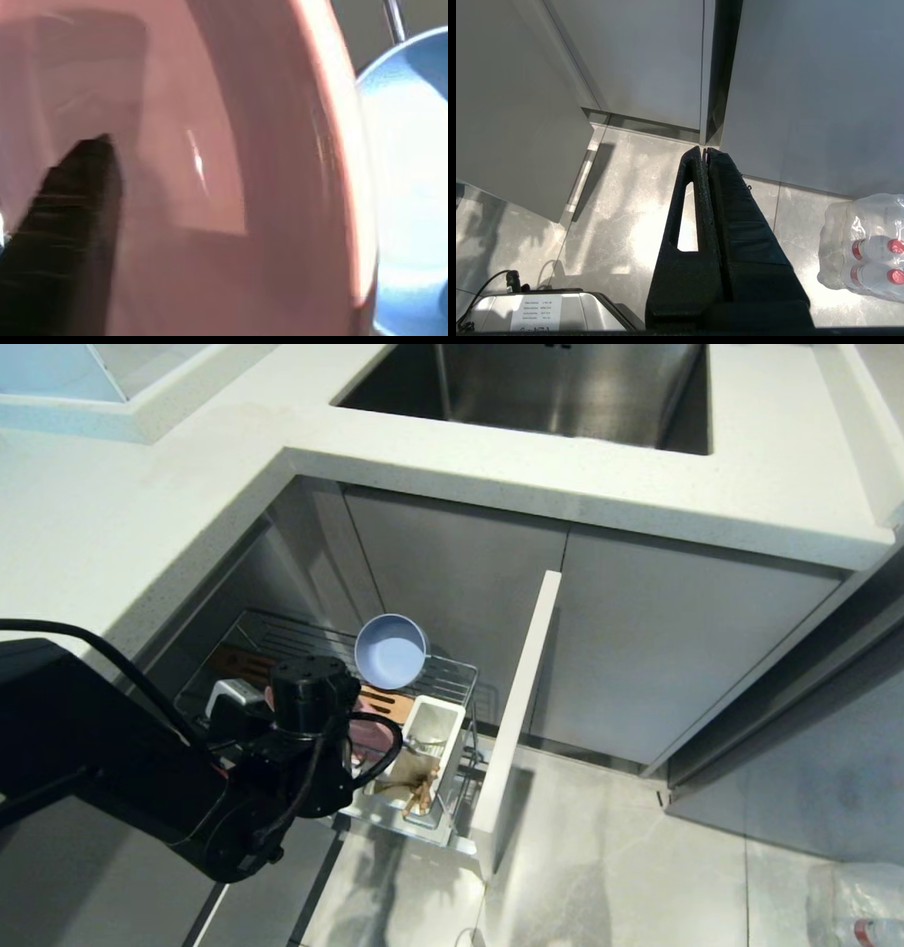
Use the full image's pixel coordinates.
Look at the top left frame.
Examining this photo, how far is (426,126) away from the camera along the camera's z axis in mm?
269

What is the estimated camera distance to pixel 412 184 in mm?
271

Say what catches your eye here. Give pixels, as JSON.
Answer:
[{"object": "pink plate", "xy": [131, 141]}]

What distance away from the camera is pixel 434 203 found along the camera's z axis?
0.274m

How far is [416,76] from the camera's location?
259 mm

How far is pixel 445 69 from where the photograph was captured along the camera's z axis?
0.254m

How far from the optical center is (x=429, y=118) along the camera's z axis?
268 mm
